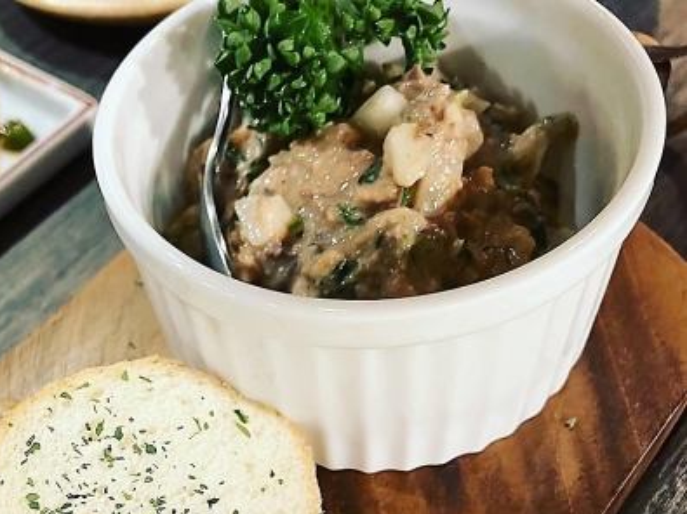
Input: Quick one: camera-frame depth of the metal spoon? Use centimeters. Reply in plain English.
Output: The metal spoon sits about 26.9 centimetres away.
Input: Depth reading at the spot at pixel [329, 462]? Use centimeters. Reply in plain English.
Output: The camera is 28.1 centimetres from the spot at pixel [329, 462].
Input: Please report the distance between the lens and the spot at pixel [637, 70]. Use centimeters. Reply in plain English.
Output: I'd estimate 25.5 centimetres.
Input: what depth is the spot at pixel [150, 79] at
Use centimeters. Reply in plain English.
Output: Its depth is about 27.2 centimetres.
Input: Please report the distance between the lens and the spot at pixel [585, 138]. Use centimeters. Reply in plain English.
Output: Looks like 27.0 centimetres.
